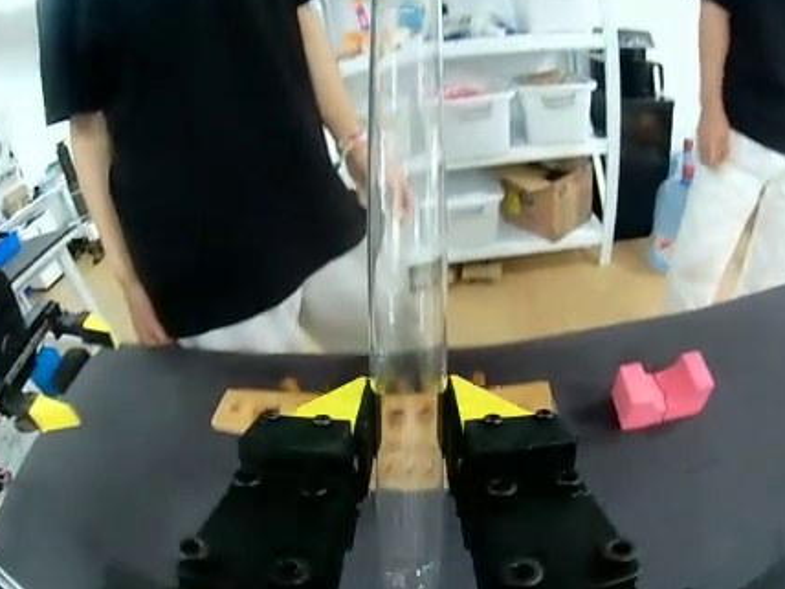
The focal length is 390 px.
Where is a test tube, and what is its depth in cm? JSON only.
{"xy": [404, 274], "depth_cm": 10.0}
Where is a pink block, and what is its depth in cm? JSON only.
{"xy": [664, 388], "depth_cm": 26.9}
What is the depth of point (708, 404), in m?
0.256
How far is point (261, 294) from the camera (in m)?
0.464
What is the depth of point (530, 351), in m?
0.367
